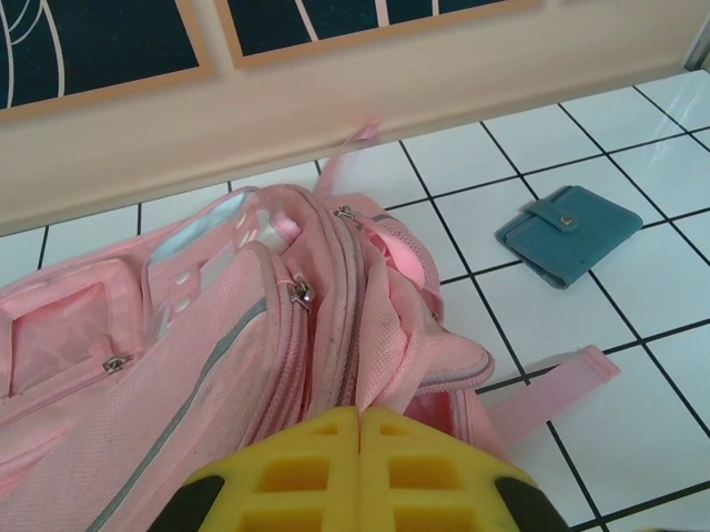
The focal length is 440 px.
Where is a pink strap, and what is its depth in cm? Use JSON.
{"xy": [518, 415], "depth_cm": 31.8}
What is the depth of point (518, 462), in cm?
30.0
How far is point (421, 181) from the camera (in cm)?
46.4
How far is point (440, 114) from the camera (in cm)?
53.5
